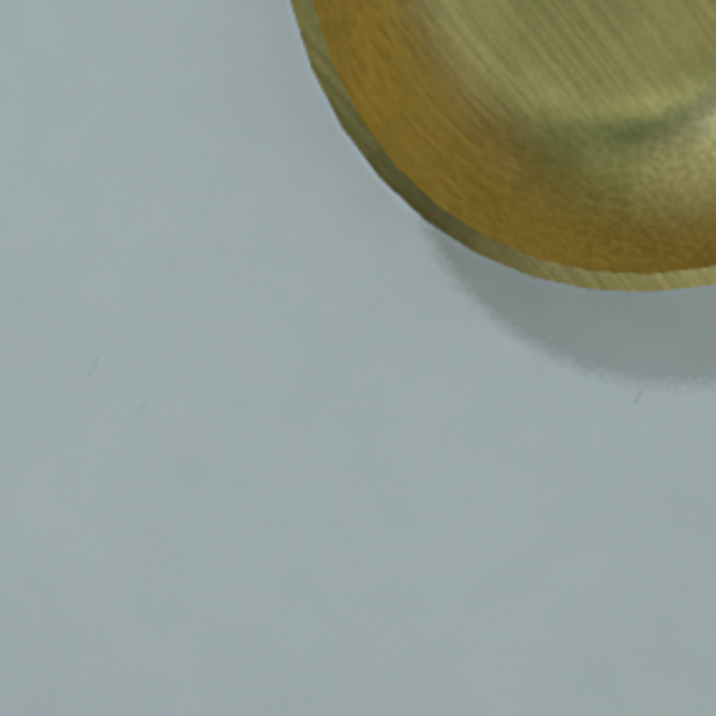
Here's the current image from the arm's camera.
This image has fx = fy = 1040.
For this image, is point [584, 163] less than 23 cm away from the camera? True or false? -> True
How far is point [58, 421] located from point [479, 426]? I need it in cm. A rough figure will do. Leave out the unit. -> 8
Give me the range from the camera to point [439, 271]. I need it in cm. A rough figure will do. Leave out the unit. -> 19
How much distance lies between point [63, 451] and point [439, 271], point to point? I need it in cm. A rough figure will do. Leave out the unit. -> 8
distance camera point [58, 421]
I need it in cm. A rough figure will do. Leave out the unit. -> 20
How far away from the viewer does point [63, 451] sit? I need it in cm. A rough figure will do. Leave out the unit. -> 21
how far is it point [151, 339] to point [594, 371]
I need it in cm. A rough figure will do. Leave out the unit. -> 8
